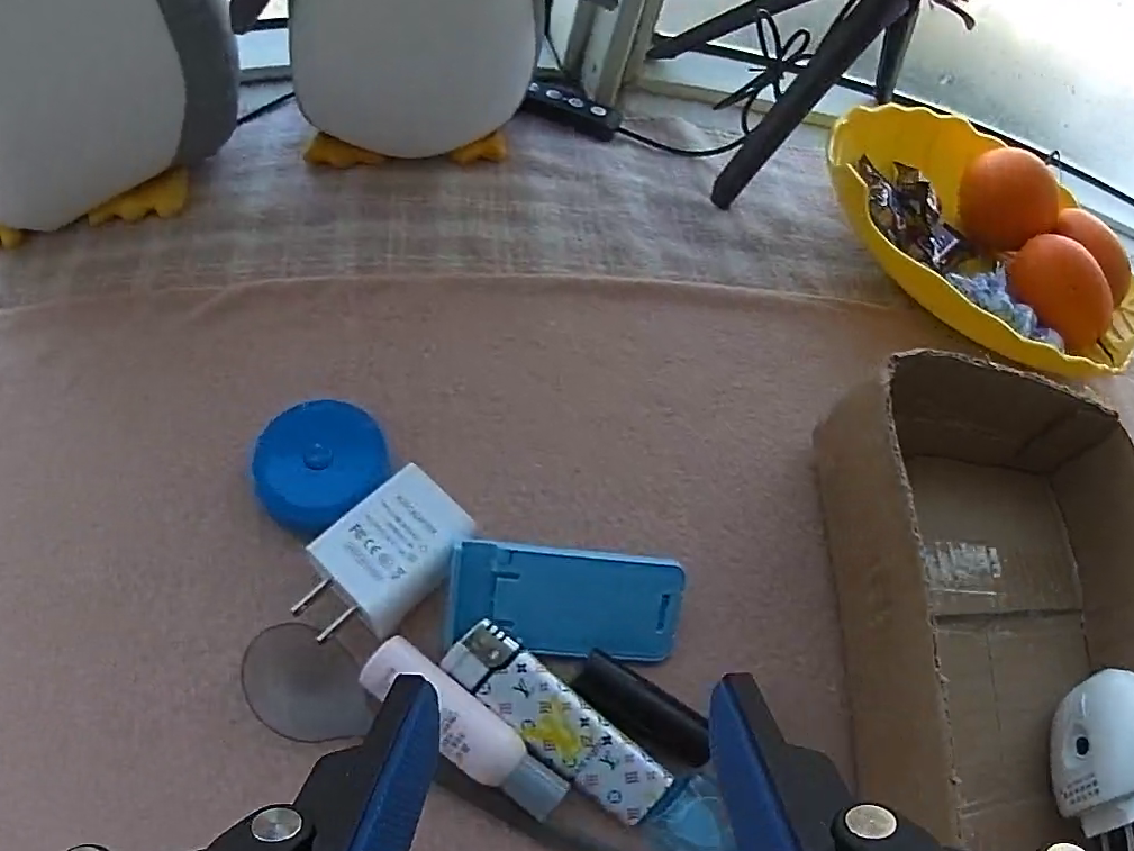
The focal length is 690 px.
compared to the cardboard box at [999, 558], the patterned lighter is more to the left in this shot.
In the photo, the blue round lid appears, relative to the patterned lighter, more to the left.
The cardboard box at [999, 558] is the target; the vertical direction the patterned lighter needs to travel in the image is up.
